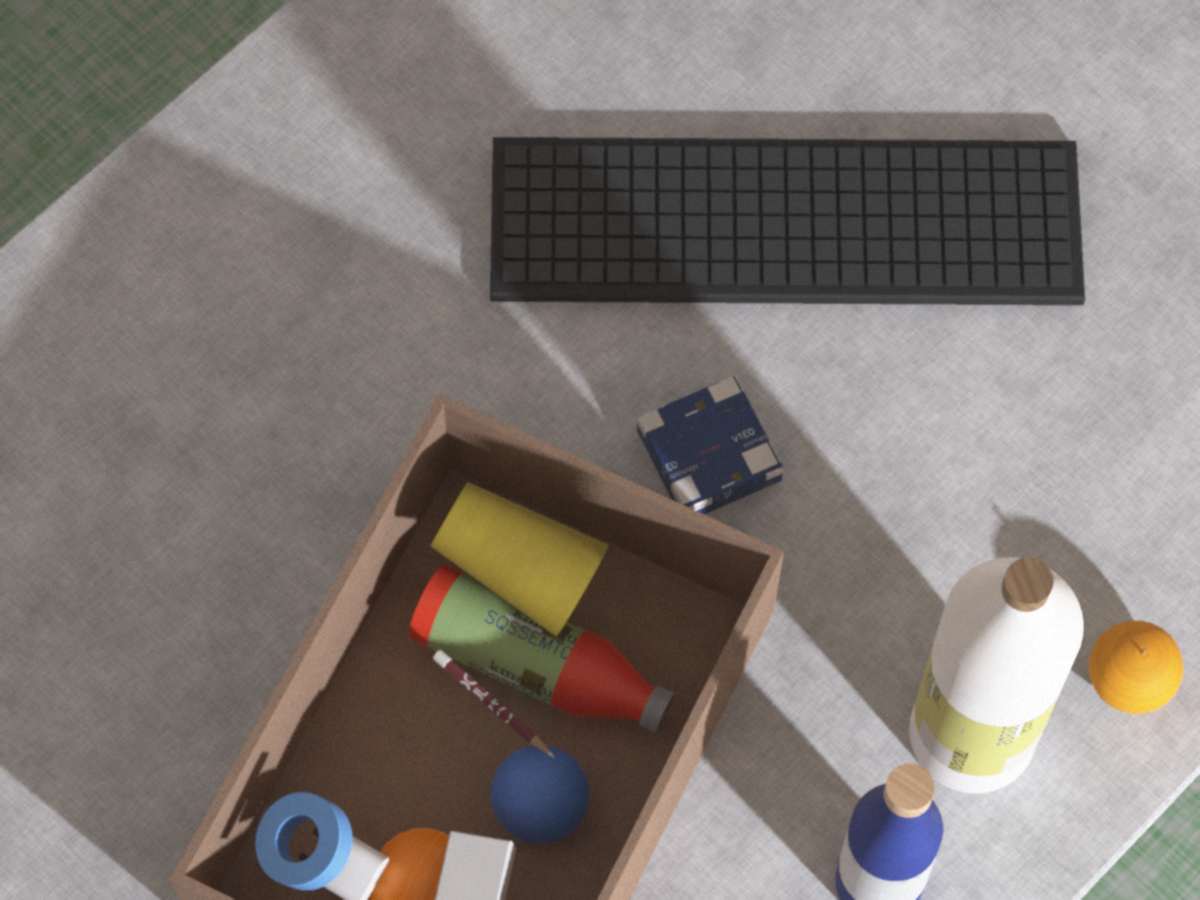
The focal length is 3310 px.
Can you measure the cup at (x=520, y=554) to the spot at (x=999, y=595) (metres)?
Answer:
0.35
Checking: how far is the bottle at (x=994, y=673) from my camera right now (metres)?
Answer:
2.07
How distant is the pencil at (x=490, y=701) from the bottle at (x=994, y=673) (metres)?
Answer:
0.37
Find the real distance, not the image one, between the spot at (x=848, y=198) and the spot at (x=660, y=179). Report lengths in metres.
Answer:
0.14
The pencil at (x=490, y=701) — depth (metres)?
Answer:
2.24
